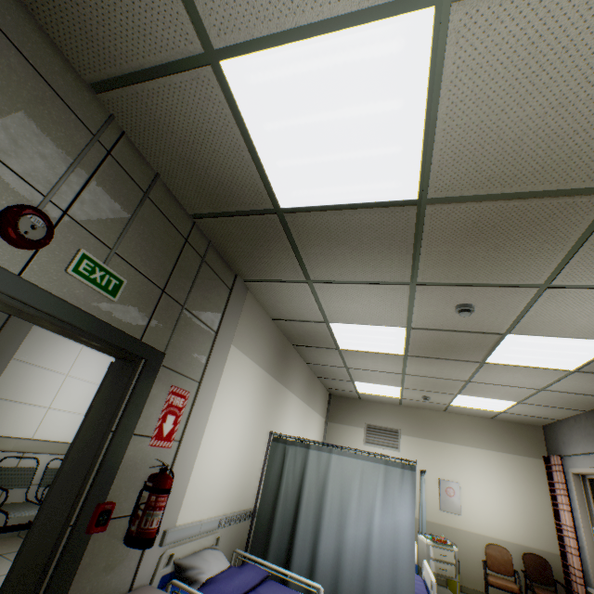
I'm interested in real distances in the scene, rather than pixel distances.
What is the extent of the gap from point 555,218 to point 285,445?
3.63 m

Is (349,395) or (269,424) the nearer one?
(269,424)

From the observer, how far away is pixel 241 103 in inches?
62.5

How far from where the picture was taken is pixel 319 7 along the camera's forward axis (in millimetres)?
1190

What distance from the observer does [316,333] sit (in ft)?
14.2

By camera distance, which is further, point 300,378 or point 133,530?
point 300,378

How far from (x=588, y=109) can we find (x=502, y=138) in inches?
12.4

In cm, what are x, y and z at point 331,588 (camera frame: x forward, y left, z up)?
(310, -36, -304)

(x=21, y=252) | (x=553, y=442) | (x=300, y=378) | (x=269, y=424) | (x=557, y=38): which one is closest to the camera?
(x=557, y=38)

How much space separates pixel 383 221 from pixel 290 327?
2473 millimetres

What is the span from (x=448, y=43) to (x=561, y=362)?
3.98m

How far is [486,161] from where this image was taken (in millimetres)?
1606

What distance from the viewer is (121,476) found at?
195 centimetres

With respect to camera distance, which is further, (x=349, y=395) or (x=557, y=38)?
(x=349, y=395)

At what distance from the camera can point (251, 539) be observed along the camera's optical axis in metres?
3.81

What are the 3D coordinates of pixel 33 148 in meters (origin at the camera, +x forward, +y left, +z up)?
(1.43, 1.27, 0.71)

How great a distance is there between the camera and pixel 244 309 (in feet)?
11.3

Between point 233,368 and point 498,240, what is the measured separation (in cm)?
269

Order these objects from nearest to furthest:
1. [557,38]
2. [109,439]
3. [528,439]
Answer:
[557,38]
[109,439]
[528,439]

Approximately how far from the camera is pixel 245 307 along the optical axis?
3455 millimetres

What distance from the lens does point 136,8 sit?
1.31 metres

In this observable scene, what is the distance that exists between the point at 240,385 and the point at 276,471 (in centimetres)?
131

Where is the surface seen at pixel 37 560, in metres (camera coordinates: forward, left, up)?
(1.57, 1.37, -1.39)
